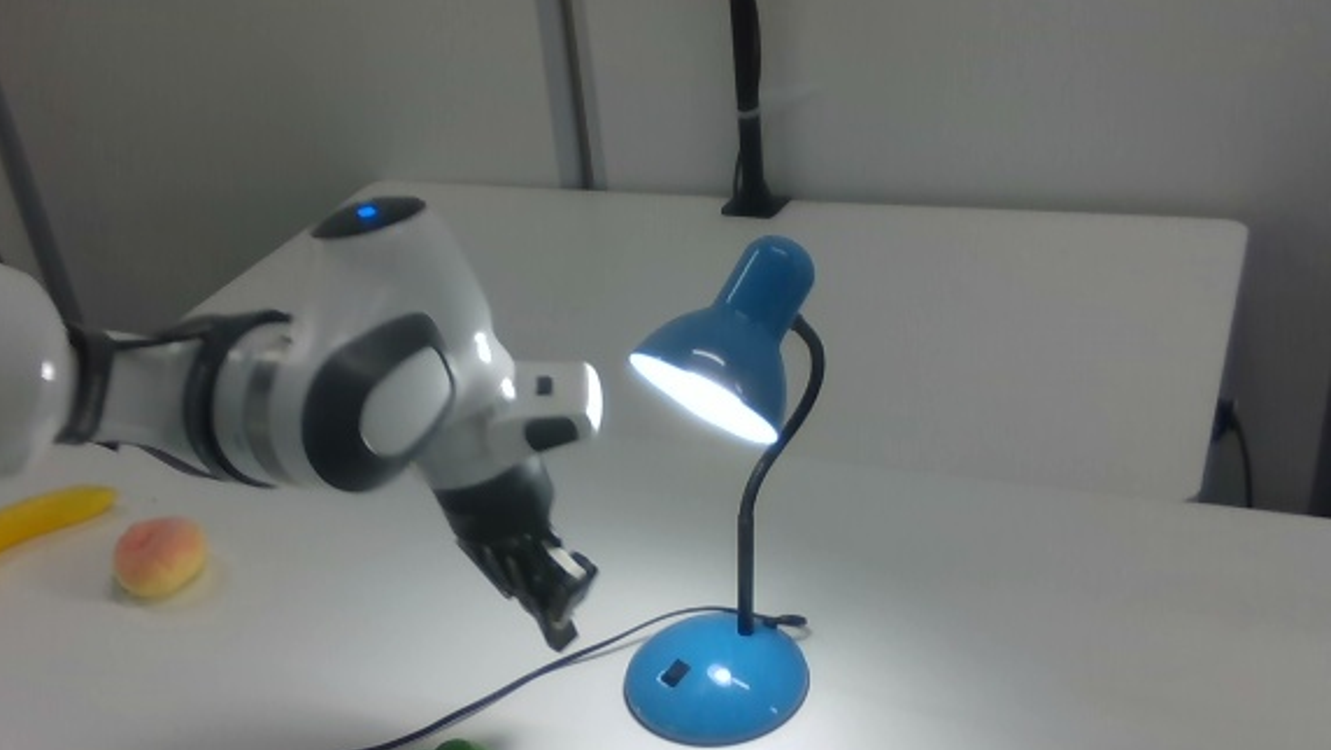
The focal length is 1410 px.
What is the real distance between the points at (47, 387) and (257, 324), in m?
0.219
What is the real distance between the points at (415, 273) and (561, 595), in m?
0.250
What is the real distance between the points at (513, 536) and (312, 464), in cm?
18.7
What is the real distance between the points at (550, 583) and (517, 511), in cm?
8.5
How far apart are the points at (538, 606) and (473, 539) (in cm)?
8.7
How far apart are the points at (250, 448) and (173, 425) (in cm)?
5.8
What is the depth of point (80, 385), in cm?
74.6
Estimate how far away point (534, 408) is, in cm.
86.0
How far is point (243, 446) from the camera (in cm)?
78.3
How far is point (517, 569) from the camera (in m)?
0.941
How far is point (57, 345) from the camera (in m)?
0.607
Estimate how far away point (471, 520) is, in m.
0.905
